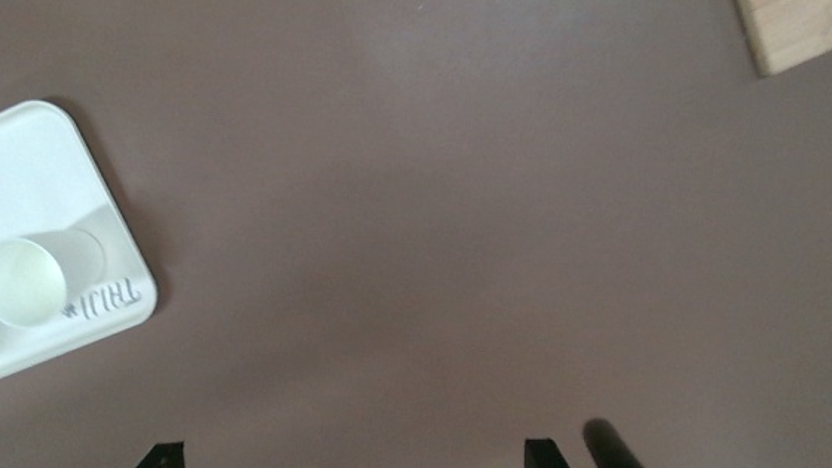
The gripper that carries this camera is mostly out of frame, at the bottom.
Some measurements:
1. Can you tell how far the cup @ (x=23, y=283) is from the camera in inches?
19.0 in
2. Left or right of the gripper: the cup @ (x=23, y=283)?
left
